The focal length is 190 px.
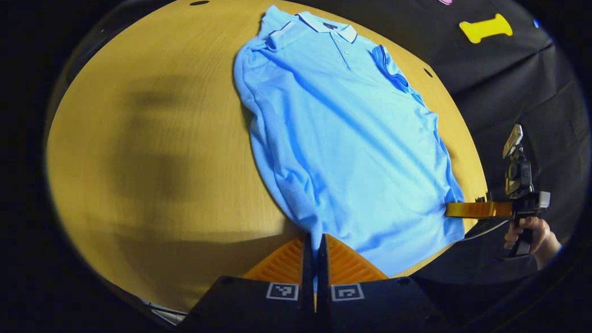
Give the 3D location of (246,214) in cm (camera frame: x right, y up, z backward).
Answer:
(-3.9, -4.3, -13.6)

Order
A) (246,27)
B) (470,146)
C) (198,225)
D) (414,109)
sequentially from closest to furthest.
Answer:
(198,225) → (246,27) → (414,109) → (470,146)

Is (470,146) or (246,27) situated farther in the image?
(470,146)

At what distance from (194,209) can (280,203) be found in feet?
0.231

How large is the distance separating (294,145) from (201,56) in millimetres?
178

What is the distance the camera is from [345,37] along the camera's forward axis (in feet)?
0.972

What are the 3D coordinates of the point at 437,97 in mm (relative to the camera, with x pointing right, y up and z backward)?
(433, 237, -398)

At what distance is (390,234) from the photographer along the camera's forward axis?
0.170 metres

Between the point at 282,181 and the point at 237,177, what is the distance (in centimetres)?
3.7

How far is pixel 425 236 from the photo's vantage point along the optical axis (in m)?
0.184

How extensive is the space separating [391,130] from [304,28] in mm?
284

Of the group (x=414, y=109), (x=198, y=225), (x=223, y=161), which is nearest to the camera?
(x=198, y=225)

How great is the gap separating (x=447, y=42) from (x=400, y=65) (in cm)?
34.1

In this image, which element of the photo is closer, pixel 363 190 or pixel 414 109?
pixel 363 190

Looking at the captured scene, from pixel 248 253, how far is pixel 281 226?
3.8 cm

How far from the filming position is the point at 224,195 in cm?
13.5

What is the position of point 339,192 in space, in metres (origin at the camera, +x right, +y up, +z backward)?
(0.041, -0.028, -0.167)

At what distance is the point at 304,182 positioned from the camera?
15.6 cm

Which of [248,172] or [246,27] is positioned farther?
[246,27]

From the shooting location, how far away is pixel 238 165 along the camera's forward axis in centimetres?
14.7

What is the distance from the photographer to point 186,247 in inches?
4.27

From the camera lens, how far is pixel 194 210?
0.398 feet

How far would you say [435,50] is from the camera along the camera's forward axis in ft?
1.378
